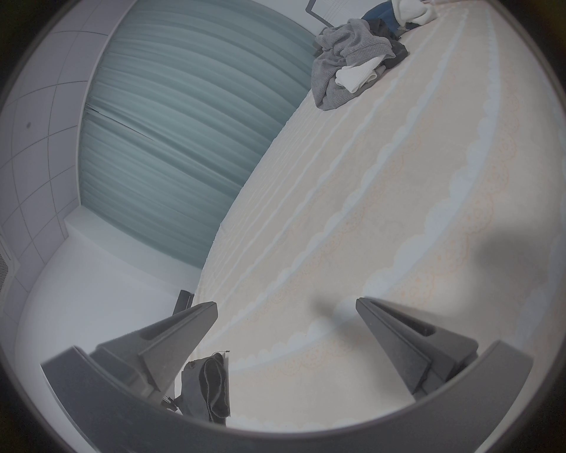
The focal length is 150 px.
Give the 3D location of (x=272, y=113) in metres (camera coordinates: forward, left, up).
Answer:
(1.214, 0.097, 1.044)

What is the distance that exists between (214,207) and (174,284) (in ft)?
4.41

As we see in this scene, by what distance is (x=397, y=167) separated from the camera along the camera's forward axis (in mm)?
104

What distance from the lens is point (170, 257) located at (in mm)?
2108

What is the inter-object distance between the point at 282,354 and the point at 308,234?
0.409 ft

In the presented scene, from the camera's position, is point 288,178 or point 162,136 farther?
point 162,136

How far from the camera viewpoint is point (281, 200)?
297 millimetres

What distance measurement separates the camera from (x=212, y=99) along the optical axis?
107.6cm

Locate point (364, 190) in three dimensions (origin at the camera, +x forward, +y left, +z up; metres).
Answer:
(0.128, -0.074, 0.033)

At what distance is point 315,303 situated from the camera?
118mm

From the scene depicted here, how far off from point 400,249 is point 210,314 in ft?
0.41

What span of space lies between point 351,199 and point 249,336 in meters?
0.20

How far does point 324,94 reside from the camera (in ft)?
0.97

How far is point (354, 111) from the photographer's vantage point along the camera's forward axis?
20.5cm

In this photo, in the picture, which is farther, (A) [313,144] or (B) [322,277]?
(A) [313,144]

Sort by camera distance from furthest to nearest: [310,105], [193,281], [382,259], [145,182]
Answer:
[193,281]
[145,182]
[310,105]
[382,259]

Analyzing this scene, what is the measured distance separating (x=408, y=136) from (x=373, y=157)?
40 millimetres

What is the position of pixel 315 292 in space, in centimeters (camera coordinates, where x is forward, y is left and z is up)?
(12.5, -2.8, -5.6)

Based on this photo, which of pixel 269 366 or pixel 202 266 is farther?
pixel 202 266

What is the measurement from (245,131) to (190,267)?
85.08 inches

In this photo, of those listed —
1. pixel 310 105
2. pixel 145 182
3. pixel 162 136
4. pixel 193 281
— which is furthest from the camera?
pixel 193 281

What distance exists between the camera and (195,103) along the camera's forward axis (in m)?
1.07

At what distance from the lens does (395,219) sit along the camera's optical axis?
9.2 cm
